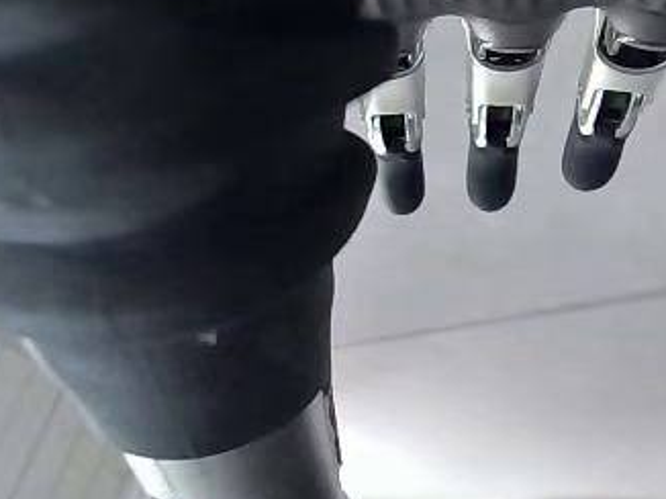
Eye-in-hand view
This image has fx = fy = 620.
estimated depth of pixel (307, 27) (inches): 2
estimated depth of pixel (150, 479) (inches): 3
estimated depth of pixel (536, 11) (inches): 4
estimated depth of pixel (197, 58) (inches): 2
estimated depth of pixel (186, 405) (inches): 3
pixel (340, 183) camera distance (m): 0.06
